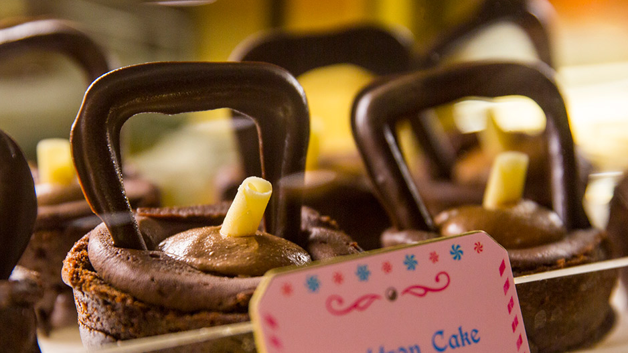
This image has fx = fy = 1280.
Query: Judging from the image, how far is the cauldron cake at pixel <162, 271> from the white chocolate stick garnish at pixel <246, 208>?
A) 0.055 m B) 0.104 m C) 0.029 m D) 0.195 m
Result: C
Query: How broad is the white chocolate stick garnish at pixel <246, 208>?
Result: 0.009 m
Query: Checking: how far is the white chocolate stick garnish at pixel <246, 208> from my camera right now?
A) 0.617 m B) 0.352 m
Result: B
